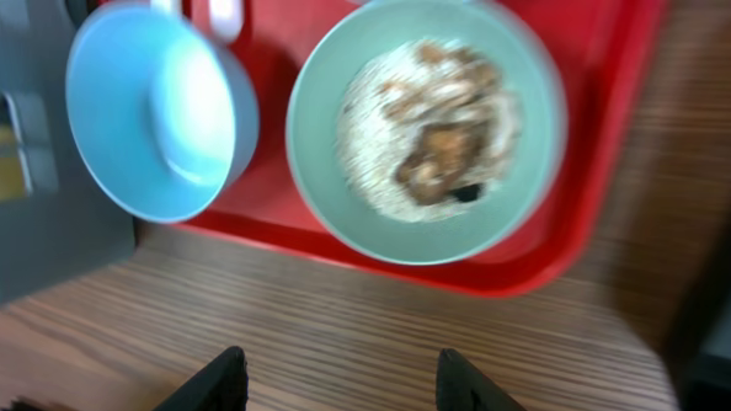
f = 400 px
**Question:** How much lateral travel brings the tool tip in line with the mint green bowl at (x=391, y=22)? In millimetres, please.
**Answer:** 23 millimetres right

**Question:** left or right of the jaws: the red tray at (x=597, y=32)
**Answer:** Right

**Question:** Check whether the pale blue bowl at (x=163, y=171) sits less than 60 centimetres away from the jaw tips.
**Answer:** Yep

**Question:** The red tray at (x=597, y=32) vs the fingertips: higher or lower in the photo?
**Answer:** Higher

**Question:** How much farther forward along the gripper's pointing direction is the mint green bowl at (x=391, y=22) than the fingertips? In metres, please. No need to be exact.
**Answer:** 0.13 metres

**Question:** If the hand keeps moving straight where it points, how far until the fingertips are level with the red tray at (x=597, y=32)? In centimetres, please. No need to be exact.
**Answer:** 13 centimetres

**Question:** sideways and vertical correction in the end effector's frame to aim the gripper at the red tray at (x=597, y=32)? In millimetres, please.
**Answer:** 118 millimetres right, then 74 millimetres up

